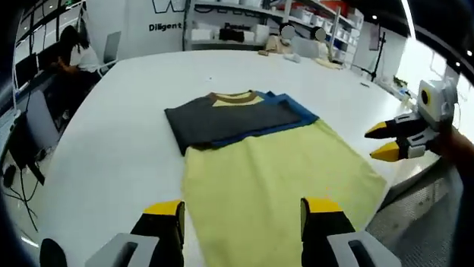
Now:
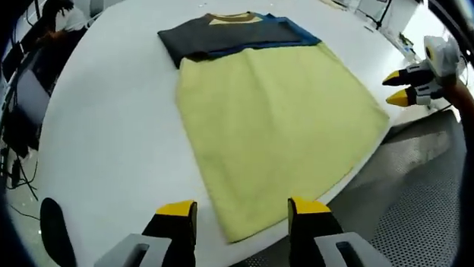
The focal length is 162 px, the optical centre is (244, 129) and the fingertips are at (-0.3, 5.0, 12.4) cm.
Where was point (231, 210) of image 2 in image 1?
out of view
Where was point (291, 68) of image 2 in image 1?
[289, 154]
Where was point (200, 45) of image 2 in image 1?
[204, 133]
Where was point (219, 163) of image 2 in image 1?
[220, 250]
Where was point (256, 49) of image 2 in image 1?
[257, 137]
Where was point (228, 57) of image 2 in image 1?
[230, 146]
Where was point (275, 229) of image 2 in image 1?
out of view
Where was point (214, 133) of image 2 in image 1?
[217, 224]
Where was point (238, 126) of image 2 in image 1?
[238, 218]
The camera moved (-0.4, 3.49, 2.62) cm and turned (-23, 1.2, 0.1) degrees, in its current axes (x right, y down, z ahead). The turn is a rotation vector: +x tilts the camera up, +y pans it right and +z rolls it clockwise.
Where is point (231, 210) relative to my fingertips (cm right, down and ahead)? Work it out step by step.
Match in image 1: out of view, so can't triangulate
Depth ≈ 13.6 cm
Right of the camera ≈ -1.2 cm
Down from the camera ≈ 7.4 cm
Offset = (right, down, depth) - fingertips = (-1.2, 7.4, 13.6) - (-0.3, 5.0, 12.4) = (-0.9, 2.4, 1.2) cm
Between the fingers? no
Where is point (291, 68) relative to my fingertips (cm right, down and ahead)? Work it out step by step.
Match in image 1: (289, 154)
Lens distortion: too large to triangulate
Depth ≈ 25.7 cm
Right of the camera ≈ 8.1 cm
Down from the camera ≈ -10.6 cm
Offset = (right, down, depth) - fingertips = (8.1, -10.6, 25.7) - (-0.3, 5.0, 12.4) = (8.4, -15.6, 13.3) cm
Between the fingers? no
